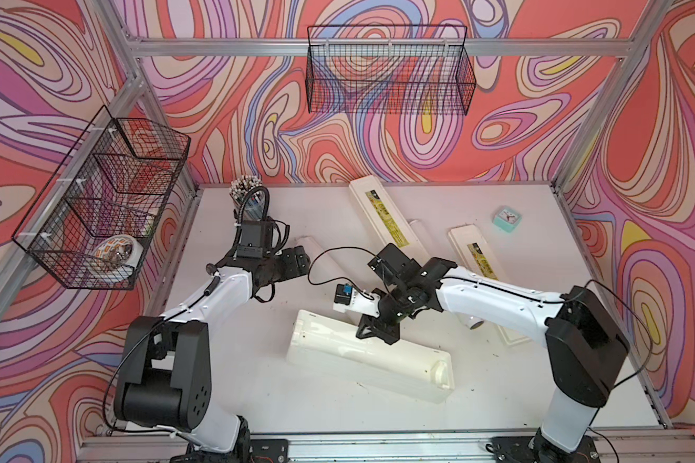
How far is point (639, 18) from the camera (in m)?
0.87
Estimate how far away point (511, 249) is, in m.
1.10
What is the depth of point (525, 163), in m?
1.22
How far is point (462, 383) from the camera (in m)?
0.85
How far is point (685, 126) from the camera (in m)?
0.78
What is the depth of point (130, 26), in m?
0.88
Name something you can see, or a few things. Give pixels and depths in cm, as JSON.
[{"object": "small teal box", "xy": [506, 219], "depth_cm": 111.2}, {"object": "patterned bowl in basket", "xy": [125, 249], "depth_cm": 74.0}]
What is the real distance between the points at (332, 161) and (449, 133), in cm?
36.3
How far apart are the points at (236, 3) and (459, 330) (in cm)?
91.3
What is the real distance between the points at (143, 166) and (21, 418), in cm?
59.6
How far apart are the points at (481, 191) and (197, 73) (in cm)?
88.7
